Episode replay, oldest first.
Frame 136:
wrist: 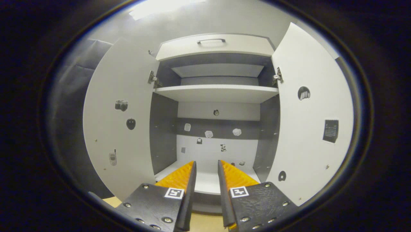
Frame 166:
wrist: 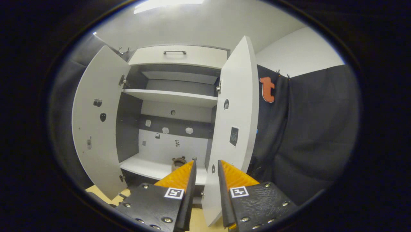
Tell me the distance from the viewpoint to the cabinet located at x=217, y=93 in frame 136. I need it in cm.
39.6 centimetres.
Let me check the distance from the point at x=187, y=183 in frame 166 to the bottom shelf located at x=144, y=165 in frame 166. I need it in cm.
56.6 centimetres.
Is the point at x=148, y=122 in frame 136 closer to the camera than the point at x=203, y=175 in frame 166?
Yes.
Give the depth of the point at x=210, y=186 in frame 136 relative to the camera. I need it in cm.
36.2 centimetres.
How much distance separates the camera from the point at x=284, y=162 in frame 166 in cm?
62.8 centimetres.
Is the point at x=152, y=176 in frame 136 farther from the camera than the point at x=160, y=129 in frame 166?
No.
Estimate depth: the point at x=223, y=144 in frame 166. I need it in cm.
26.1 centimetres.
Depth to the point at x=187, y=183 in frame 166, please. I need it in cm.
8.3 centimetres.
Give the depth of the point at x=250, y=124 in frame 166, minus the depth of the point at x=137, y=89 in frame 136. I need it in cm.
-12.8 centimetres.
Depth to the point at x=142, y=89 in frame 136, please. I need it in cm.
29.9 centimetres.
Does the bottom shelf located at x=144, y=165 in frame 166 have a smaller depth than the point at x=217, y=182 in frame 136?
No.
